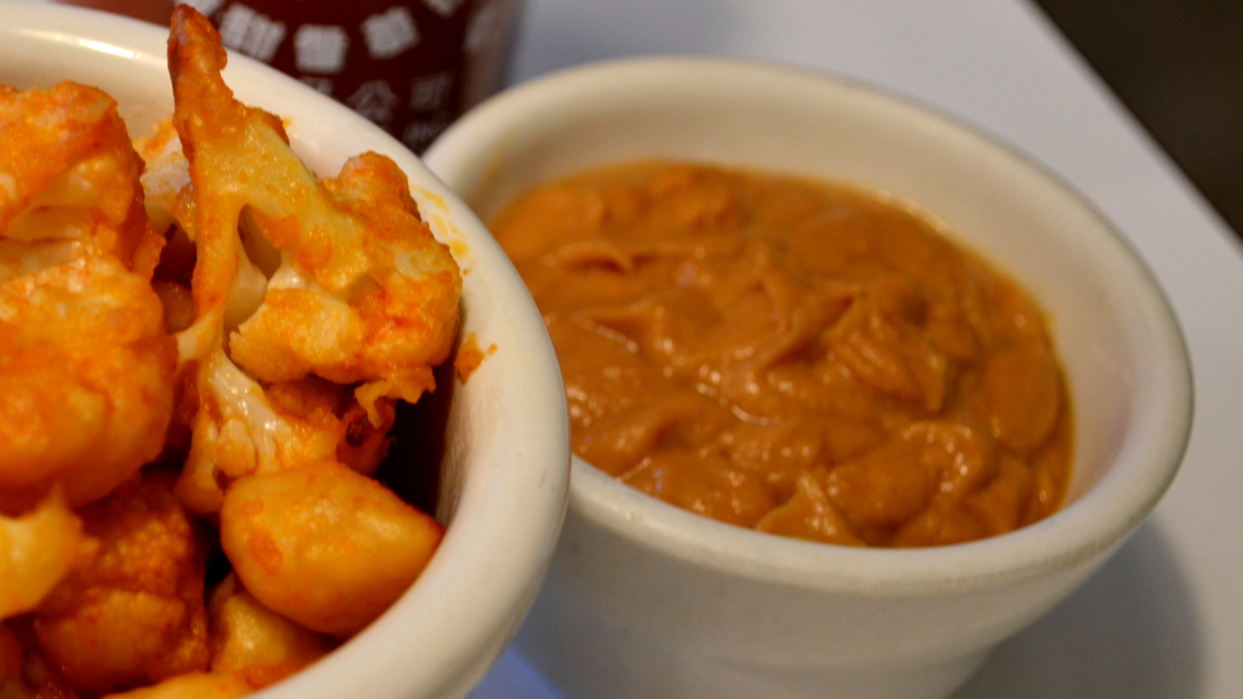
**If you measured the peanut dipping sauce near (791,358) with a tape, what would you get along its longest side?
A: 13.1 centimetres B: 8.3 centimetres**
B

**If you measured straight from the peanut dipping sauce near (791,358) to the white ceramic bowl near (793,598) with a ruler, what would you get?
A: 10.5 centimetres B: 5.3 centimetres**
B

**Report the depth value at the cauliflower floret near (1,326).
A: 21.6 centimetres B: 31.7 centimetres**
A

